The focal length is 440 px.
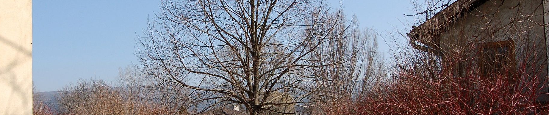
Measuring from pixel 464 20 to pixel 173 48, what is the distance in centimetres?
611

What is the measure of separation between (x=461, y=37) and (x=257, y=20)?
4.35 meters

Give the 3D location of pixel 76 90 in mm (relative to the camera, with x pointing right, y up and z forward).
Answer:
(-22239, -3683, 49444)

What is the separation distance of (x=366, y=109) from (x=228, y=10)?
383cm

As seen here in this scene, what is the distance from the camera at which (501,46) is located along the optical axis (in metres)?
8.26

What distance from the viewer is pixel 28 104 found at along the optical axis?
4895 mm

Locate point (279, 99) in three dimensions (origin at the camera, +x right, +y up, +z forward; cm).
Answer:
(13, -100, 1054)

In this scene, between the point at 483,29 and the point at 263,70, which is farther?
the point at 263,70

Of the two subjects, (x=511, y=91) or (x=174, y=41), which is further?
(x=174, y=41)

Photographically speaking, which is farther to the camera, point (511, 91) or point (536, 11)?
point (536, 11)

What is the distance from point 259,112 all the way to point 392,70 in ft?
10.6

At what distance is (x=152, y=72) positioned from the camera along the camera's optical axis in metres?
9.93

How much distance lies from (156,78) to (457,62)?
6538 mm

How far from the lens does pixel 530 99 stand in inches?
255

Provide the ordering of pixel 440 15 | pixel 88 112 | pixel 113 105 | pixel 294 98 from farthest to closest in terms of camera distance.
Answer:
pixel 88 112, pixel 113 105, pixel 294 98, pixel 440 15

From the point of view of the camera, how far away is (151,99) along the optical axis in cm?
1074

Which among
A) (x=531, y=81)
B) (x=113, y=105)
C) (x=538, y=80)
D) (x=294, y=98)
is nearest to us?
(x=531, y=81)

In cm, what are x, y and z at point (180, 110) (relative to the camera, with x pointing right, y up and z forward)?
(-220, -126, 1038)

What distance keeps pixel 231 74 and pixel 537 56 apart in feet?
19.7

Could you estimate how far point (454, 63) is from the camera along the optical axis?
734 cm

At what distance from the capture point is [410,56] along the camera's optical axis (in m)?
8.72

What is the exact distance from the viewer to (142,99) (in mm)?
13097

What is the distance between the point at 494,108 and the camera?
658cm
